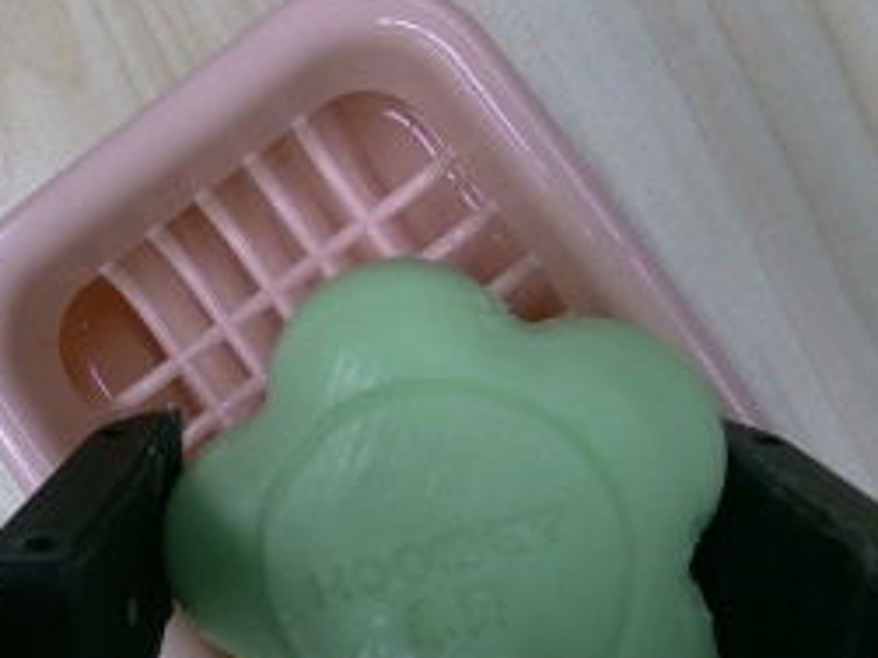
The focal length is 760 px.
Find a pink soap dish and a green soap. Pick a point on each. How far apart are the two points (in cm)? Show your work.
Pink soap dish: at (355, 145), depth ~ 11.4 cm
Green soap: at (439, 523), depth ~ 6.8 cm
Difference in the image plane ~ 5.0 cm
Depth difference = 11.4 - 6.8 = 4.6 cm
Straight-line distance = sqrt(difference in the image plane**2 + depth difference**2) = sqrt(5.0**2 + 4.6**2) = 6.8 cm
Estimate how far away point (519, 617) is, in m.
0.07
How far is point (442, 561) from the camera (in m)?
0.07
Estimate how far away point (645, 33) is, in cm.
12.8
